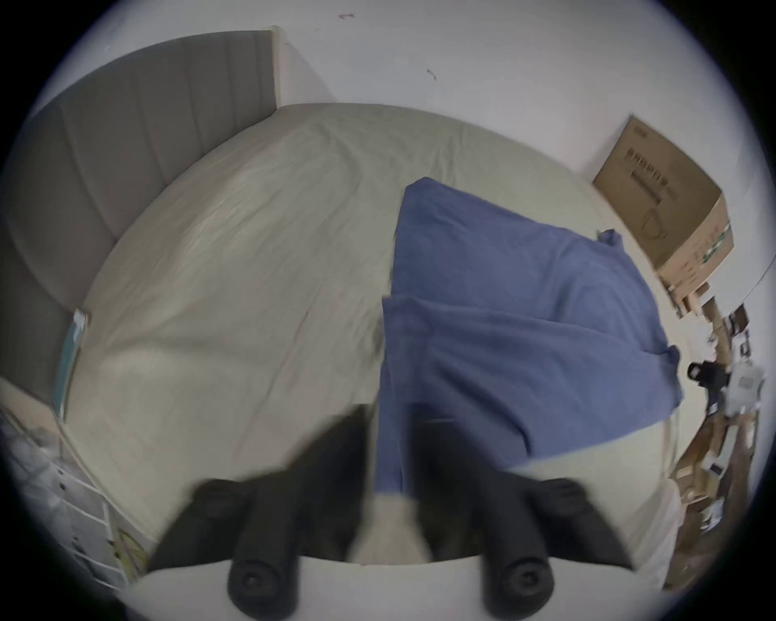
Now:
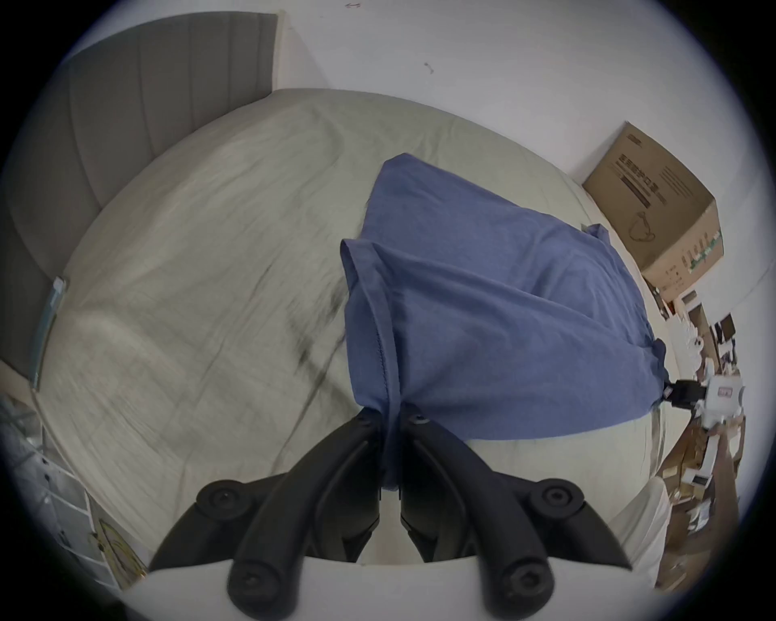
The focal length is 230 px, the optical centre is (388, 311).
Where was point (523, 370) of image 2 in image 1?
[548, 392]
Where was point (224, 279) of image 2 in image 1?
[263, 323]
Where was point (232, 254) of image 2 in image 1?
[268, 296]
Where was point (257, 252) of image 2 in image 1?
[293, 294]
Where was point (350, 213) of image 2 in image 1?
[379, 247]
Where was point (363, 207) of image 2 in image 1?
[391, 240]
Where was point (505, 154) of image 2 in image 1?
[516, 161]
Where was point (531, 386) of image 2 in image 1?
[556, 406]
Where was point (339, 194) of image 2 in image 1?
[365, 226]
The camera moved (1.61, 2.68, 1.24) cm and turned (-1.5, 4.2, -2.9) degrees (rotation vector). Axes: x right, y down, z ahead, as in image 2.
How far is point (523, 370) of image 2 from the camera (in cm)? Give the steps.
In image 1: (548, 392)
Lens distortion: too large to triangulate
Depth ≈ 17.1 cm
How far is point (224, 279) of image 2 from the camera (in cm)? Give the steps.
In image 1: (263, 323)
Lens distortion: too large to triangulate
Depth ≈ 15.8 cm
